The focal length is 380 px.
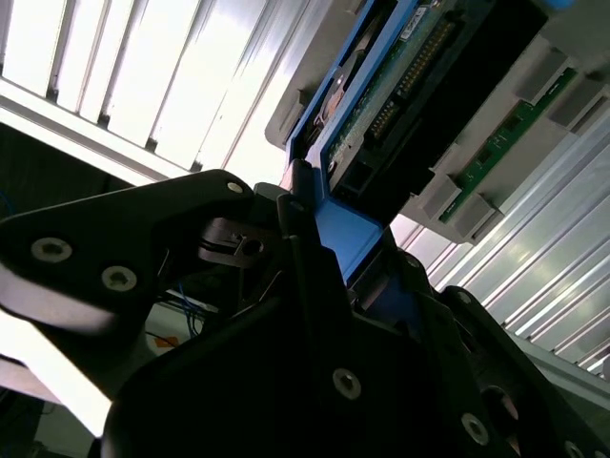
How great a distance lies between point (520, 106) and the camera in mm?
275

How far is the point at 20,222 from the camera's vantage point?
0.070 m

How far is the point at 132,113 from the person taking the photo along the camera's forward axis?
0.968 feet

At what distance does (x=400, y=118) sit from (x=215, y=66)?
208 millimetres

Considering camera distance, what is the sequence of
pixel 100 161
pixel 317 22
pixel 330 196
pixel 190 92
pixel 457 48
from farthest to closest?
pixel 100 161
pixel 190 92
pixel 317 22
pixel 330 196
pixel 457 48

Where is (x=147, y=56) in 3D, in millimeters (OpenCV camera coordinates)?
(-115, -125, 274)

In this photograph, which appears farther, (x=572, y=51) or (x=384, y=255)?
(x=572, y=51)

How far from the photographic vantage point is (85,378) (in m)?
0.063

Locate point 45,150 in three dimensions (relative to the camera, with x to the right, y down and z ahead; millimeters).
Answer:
(-808, -240, 1164)

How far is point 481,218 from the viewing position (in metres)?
0.307

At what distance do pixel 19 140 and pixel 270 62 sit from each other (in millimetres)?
1232

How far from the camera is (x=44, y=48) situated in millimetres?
271

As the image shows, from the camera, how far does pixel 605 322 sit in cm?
40.3

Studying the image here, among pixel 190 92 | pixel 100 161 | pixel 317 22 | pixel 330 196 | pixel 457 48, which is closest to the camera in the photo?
pixel 457 48

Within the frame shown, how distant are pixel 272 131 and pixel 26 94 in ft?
0.624

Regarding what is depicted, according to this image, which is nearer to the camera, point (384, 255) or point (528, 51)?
point (384, 255)

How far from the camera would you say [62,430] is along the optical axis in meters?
1.722

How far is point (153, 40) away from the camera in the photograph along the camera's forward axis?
0.879 feet

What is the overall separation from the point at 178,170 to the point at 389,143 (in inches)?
9.54

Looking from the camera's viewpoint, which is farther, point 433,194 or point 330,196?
point 433,194

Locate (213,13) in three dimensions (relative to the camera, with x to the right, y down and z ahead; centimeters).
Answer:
(-6.3, -14.8, 25.9)

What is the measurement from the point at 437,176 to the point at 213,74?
0.636ft
